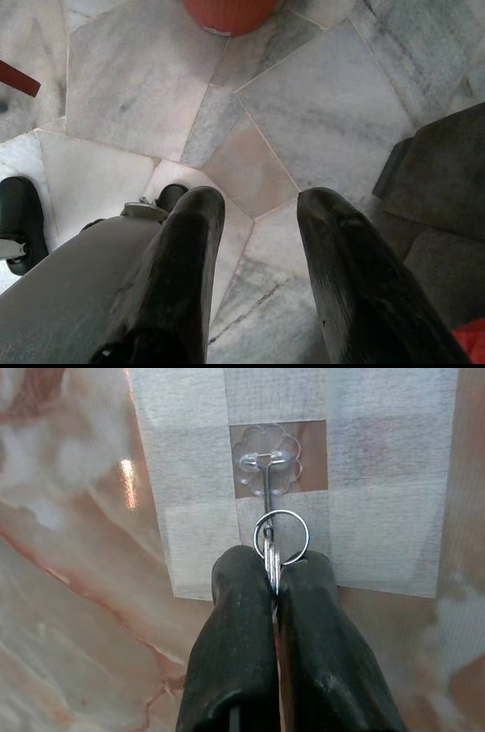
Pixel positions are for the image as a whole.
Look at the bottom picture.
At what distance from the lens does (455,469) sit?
9.0cm

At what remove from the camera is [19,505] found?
0.458 ft

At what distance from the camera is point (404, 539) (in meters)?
0.10

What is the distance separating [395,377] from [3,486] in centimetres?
15.1

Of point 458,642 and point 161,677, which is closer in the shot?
point 458,642

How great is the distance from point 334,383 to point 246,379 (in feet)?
0.08

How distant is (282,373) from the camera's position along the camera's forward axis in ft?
0.30

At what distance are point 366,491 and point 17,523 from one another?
0.474 ft

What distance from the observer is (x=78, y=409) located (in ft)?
0.36

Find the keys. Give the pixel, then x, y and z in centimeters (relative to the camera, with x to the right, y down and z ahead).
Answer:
(271, 572), at (0.9, 0.7, 10.5)

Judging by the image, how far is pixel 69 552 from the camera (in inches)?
5.61

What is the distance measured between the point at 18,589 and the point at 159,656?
3.15 inches

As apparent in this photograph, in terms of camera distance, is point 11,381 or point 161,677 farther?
point 161,677

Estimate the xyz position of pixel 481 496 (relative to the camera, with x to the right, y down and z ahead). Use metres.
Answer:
(0.067, -0.015, 0.091)

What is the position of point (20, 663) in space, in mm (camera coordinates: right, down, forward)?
(-134, 69, 196)

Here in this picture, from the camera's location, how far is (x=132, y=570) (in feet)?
0.44

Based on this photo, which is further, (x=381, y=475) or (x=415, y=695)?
(x=415, y=695)

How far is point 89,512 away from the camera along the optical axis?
128mm
